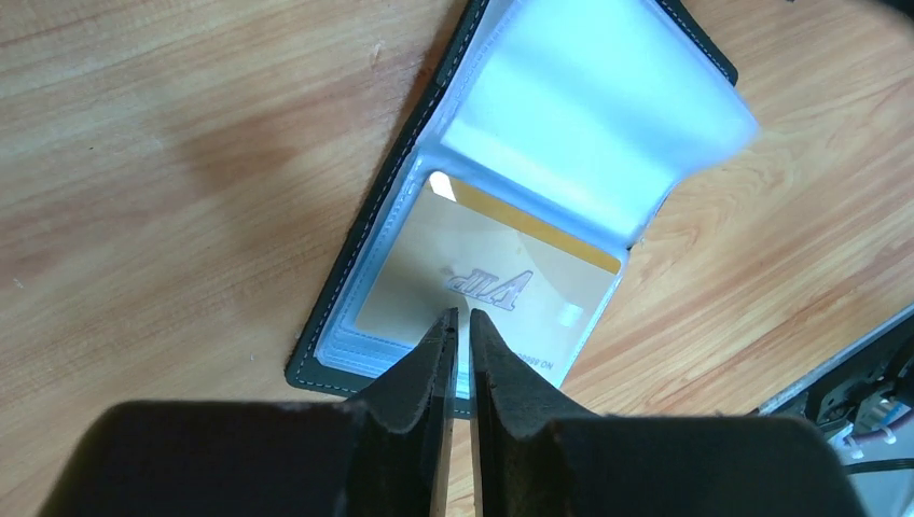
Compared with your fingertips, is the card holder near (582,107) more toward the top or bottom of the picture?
The card holder near (582,107) is closer to the top edge than the fingertips.
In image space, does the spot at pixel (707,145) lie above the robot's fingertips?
Yes.
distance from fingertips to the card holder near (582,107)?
I estimate 7.4 centimetres.
